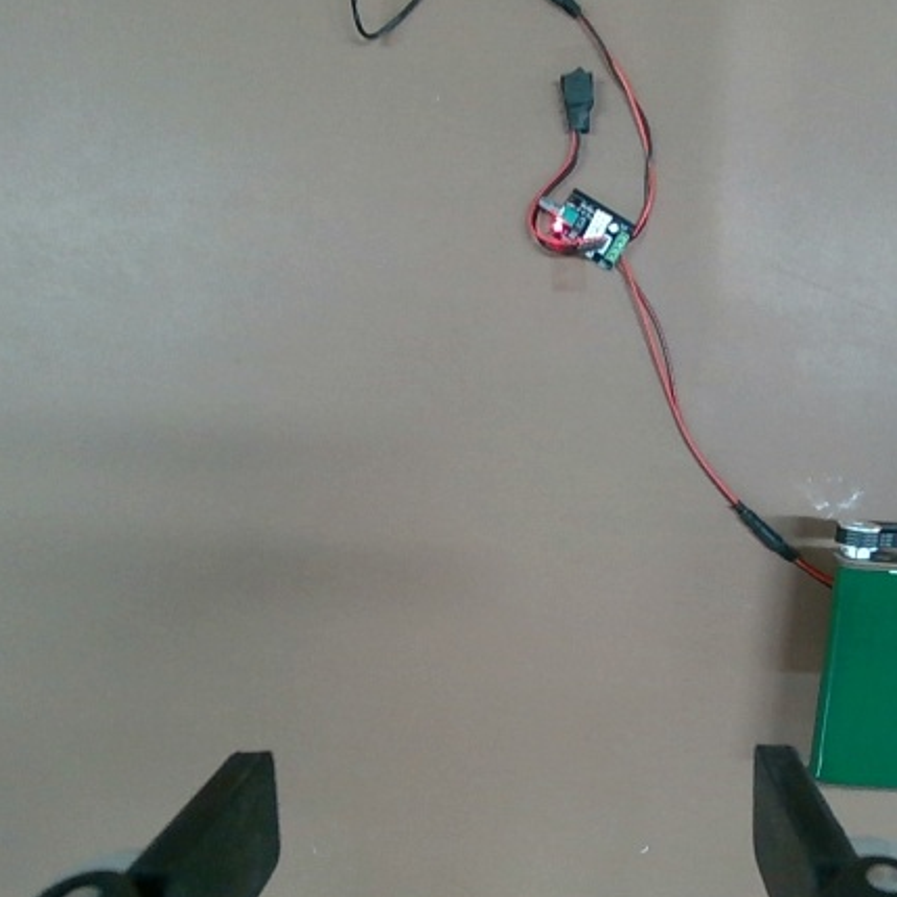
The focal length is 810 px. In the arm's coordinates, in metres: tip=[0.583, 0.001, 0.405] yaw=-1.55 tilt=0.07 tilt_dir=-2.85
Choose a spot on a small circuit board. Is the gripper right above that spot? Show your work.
Small circuit board: at (586, 222)
Where the gripper would land: (545, 456)
Error right in the picture ~ 0.031 m
Error up in the picture ~ 0.158 m
Picture right, in the arm's axes = (cos(yaw), sin(yaw)) = (cos(-1.55), sin(-1.55)) = (0.021, -1.000)
Picture up, in the arm's axes = (-sin(yaw), cos(yaw)) = (1.000, 0.021)
Move = error right * picture right + error up * picture up = 0.031 * (0.021, -1.000) + 0.158 * (1.000, 0.021) = (0.159, -0.028) m
Goal = tip + move = (0.583, 0.001) + (0.159, -0.028) = (0.742, -0.027) m
Length of the move = sqrt(0.159**2 + (-0.028)**2) = 0.161 m
Lined up (within 0.02 m)? 0.161 >= 0.02, so no
